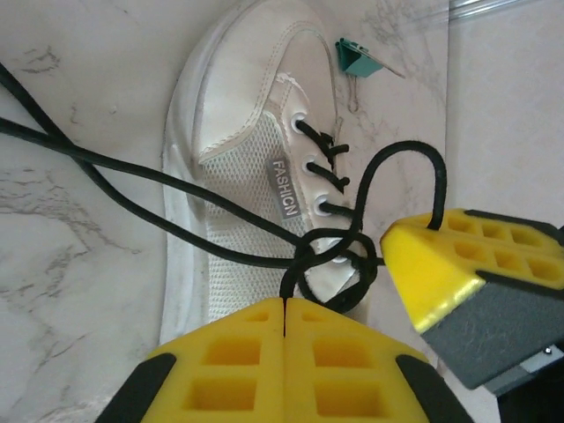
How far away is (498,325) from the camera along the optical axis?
0.384ft

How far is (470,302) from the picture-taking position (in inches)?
4.61

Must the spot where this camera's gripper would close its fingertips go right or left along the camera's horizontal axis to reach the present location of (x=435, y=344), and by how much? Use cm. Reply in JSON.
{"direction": "right", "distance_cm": 5.8}

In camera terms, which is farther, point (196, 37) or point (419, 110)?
point (419, 110)

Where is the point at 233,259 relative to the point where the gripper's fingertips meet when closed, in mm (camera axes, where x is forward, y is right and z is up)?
(33, -18, 11)

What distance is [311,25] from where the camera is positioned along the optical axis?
171 millimetres

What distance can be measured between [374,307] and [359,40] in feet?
0.886

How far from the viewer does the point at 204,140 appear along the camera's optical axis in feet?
0.467

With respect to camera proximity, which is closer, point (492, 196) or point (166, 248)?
point (166, 248)

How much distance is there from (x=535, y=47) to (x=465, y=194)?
0.287m

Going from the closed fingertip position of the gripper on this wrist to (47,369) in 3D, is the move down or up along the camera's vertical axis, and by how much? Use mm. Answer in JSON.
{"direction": "down", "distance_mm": 27}

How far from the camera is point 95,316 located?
13.4 centimetres

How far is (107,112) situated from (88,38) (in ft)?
0.091

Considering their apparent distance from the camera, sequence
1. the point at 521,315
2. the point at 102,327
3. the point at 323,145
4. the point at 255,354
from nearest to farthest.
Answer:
the point at 255,354
the point at 521,315
the point at 102,327
the point at 323,145

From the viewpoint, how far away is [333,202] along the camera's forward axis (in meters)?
0.149

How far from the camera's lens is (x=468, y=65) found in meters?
0.683

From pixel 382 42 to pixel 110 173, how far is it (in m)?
0.345

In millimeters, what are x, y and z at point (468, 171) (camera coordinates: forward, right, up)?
(666, 365, 75)

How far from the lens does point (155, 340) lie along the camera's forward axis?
0.510 ft

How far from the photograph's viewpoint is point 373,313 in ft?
1.195

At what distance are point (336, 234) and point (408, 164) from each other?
14.43 inches

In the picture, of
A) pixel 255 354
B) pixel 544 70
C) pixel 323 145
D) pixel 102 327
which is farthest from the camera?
pixel 544 70

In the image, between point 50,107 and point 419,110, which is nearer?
point 50,107

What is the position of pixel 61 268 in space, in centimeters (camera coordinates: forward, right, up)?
(12.4, -8.0, -2.1)

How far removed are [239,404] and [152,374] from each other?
1.6 cm

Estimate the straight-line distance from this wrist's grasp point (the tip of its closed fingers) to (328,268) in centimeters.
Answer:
4.9

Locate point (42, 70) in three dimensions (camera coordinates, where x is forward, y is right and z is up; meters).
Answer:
(0.119, -0.083, 0.049)
